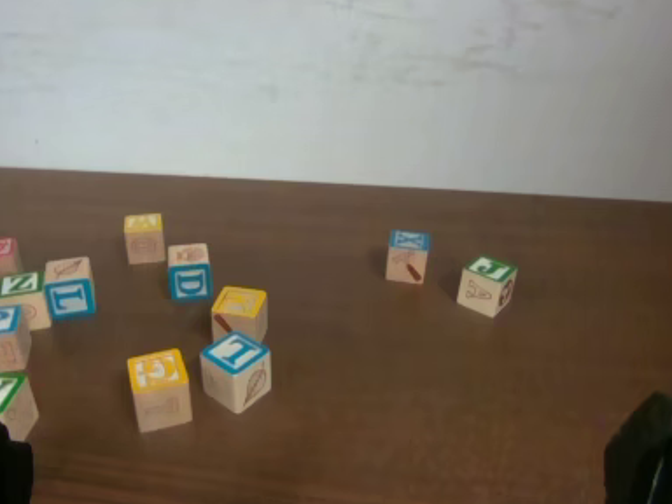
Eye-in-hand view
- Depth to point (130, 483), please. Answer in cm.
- 28.7 cm.
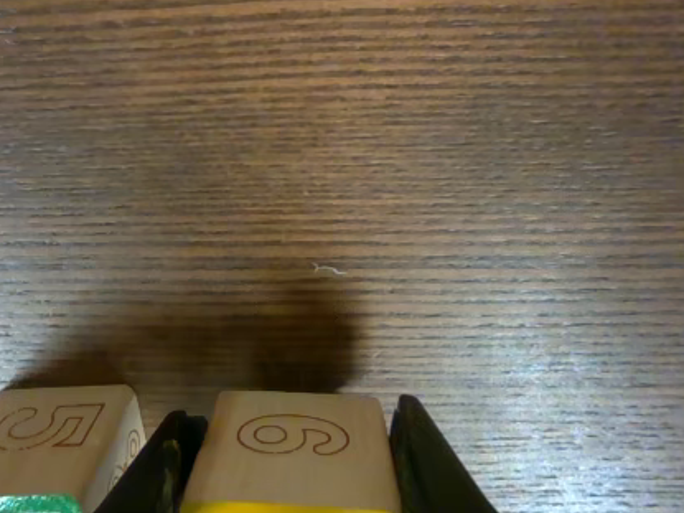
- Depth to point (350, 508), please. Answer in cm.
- 6.9 cm.
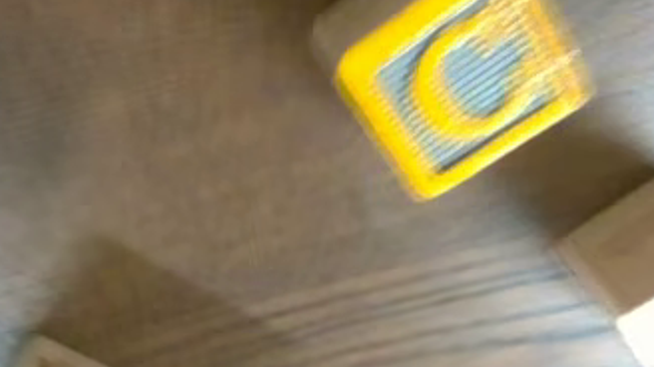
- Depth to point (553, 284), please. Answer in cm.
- 15.8 cm.
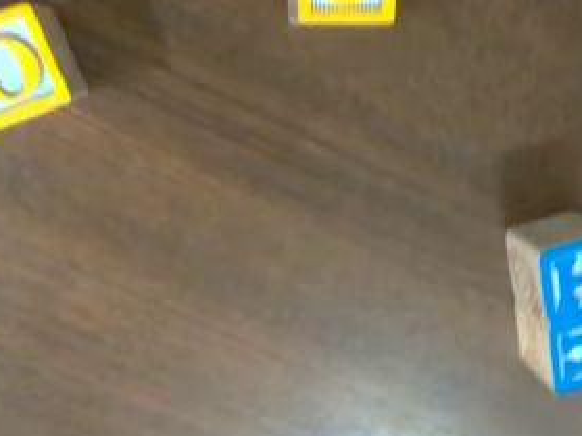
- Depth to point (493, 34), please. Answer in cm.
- 25.0 cm.
